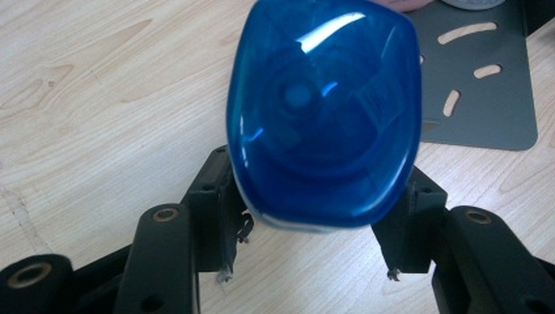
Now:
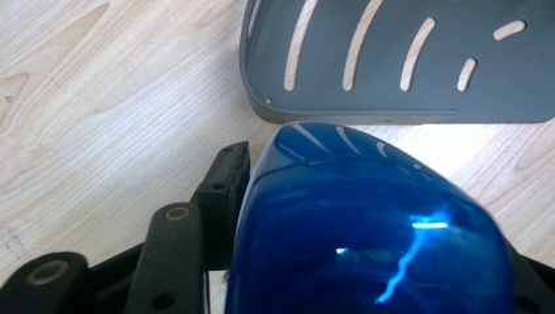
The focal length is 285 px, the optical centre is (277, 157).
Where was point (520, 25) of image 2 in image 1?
[496, 68]
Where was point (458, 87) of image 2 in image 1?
[444, 112]
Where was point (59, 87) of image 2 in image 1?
[96, 78]
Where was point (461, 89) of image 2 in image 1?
[447, 115]
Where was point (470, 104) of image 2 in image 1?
[455, 127]
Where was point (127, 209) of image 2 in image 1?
[132, 190]
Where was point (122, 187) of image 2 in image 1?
[132, 169]
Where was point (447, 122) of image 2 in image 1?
[434, 141]
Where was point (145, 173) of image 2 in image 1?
[156, 158]
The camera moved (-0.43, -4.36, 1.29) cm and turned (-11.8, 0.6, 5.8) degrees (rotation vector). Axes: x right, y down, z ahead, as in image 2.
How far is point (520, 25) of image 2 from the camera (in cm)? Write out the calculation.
Same point in image 1: (496, 68)
Lens distortion: small
With the camera's turn undone = (496, 68) rotated by (11.8, -0.6, -5.8) degrees = (499, -25)
Disparity in y = -25 − 25 = -50 px
Pixels from centre = -25 − 157 = -182 px
Depth = (focal length × move down − pixels from centre × move ahead) / disparity = (285 × (-4.36) − (-182) × 1.29) / (-50) = (-1242.6 − (-234.78)) / (-50) = -1007.82 / (-50) = 20.2 cm
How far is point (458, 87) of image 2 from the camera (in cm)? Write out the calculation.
Same point in image 1: (444, 112)
Lens distortion: small
With the camera's turn undone = (444, 112) rotated by (11.8, -0.6, -5.8) degrees = (442, 32)
Disparity in y = 32 − 87 = -55 px
Pixels from centre = 32 − 157 = -125 px
Depth = (focal length × move down − pixels from centre × move ahead) / disparity = (285 × (-4.36) − (-125) × 1.29) / (-55) = (-1242.6 − (-161.25)) / (-55) = -1081.35 / (-55) = 19.7 cm
